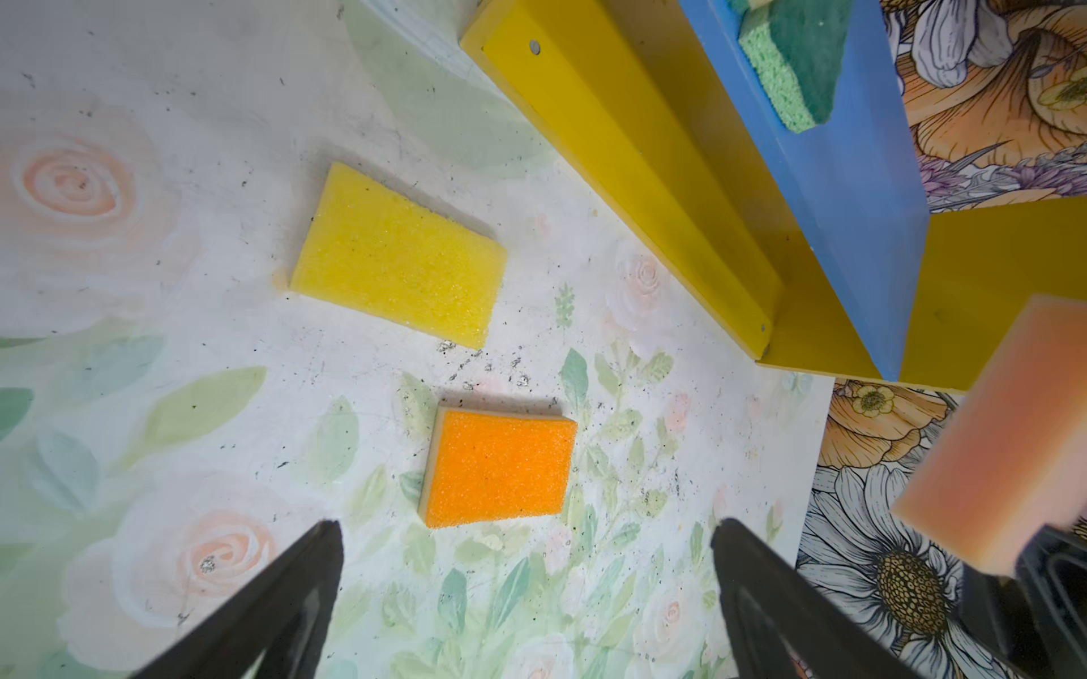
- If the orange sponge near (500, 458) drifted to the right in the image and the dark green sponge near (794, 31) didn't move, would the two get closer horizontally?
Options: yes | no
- yes
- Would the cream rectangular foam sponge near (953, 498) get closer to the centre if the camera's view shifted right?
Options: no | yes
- yes
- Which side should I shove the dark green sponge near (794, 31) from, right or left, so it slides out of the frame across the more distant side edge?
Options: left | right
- right
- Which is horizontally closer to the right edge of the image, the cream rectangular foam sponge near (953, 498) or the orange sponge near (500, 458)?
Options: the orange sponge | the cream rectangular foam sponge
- the cream rectangular foam sponge
